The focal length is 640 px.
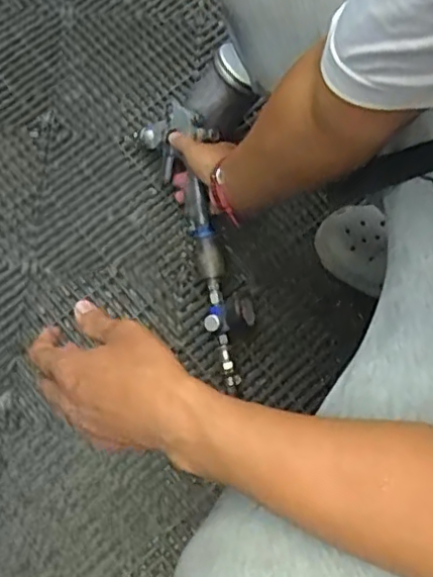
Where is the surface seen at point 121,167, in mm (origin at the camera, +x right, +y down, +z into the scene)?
(-134, -171, 894)

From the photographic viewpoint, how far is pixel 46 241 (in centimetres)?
85.0

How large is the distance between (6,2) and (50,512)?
2.399 ft

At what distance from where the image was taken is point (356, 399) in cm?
46.7

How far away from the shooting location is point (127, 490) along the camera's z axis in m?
0.771

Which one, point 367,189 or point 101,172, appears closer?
point 367,189

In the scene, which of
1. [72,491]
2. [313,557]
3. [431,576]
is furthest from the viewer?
[72,491]

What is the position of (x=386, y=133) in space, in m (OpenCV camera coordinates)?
(0.122, -0.111, 0.466)

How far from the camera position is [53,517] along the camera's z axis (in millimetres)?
757

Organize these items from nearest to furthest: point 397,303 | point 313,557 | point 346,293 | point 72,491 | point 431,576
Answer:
point 431,576
point 313,557
point 397,303
point 72,491
point 346,293

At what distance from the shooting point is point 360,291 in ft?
2.792

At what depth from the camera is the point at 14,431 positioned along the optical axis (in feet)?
2.565

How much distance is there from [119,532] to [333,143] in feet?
1.703

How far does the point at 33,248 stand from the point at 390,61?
0.582m

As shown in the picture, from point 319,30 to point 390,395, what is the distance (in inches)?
11.65

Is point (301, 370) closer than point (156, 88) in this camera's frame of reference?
Yes

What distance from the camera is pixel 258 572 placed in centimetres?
39.2

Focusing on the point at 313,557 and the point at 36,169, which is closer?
the point at 313,557

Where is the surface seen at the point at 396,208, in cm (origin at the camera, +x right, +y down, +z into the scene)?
(14.4, -6.4, 51.9)

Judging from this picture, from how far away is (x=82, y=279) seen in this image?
2.771 ft

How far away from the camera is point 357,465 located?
0.367 meters

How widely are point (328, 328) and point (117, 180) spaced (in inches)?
13.90

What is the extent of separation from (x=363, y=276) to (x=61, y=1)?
60.9cm
